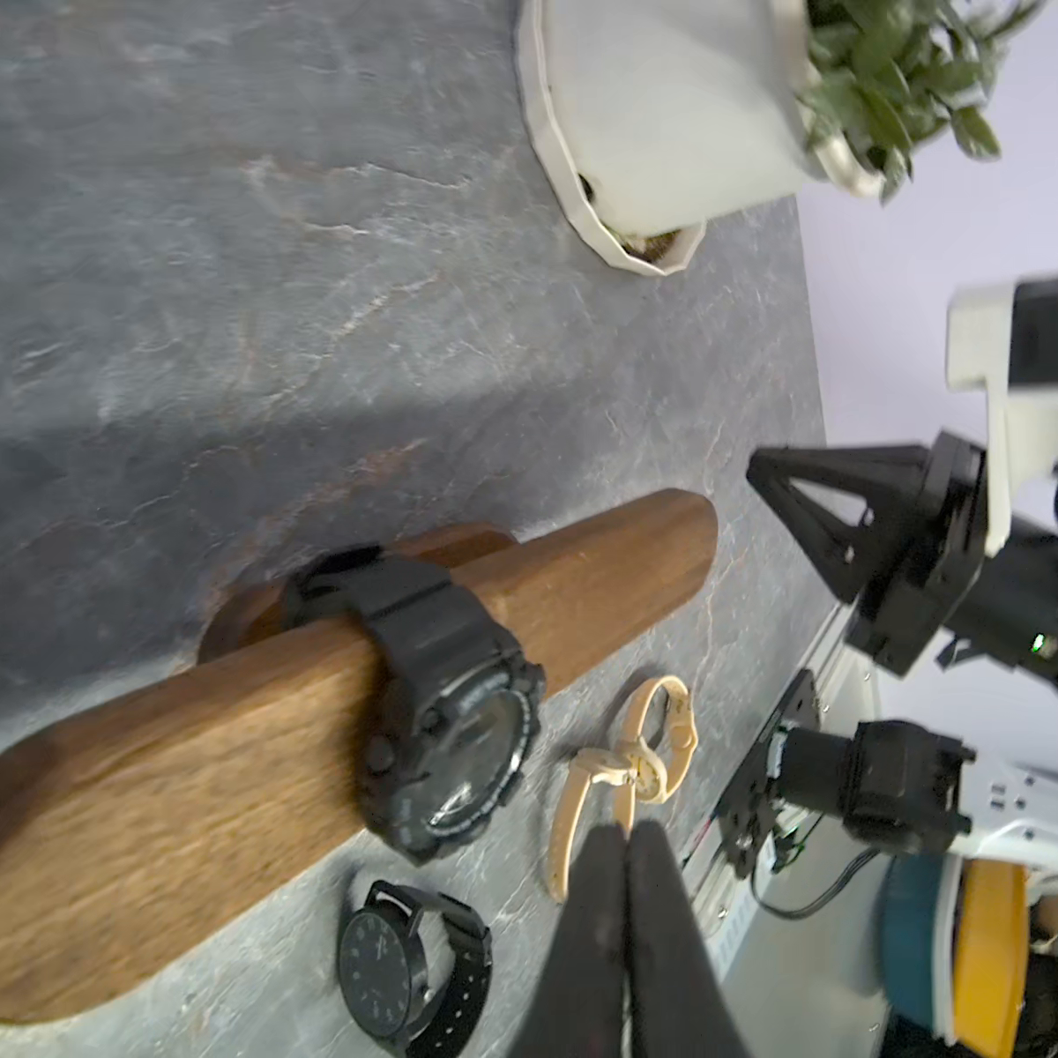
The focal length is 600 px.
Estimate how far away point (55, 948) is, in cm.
9.9
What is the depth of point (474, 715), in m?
0.14
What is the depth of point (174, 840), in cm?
11.1
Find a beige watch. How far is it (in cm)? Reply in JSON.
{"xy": [631, 769], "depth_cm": 31.7}
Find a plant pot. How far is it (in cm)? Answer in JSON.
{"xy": [660, 85], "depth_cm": 26.5}
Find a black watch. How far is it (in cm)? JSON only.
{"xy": [420, 1026], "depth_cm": 22.5}
